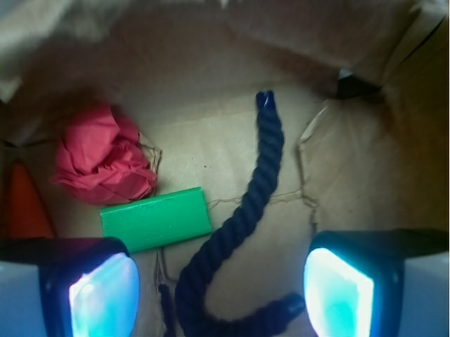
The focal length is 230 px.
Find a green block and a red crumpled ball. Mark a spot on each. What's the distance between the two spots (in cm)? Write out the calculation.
Green block: pixel (157, 218), depth ≈ 13.7 cm
Red crumpled ball: pixel (103, 159), depth ≈ 11.6 cm
Offset in the image plane ≈ 4.1 cm
Depth offset = 13.7 - 11.6 = 2.1 cm
Total distance = sqrt(offset in the image plane^2 + depth offset^2) = sqrt(4.1^2 + 2.1^2) = 4.6 cm
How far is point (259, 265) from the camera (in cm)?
15.6
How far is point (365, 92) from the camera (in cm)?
15.7
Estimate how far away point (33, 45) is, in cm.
6.9
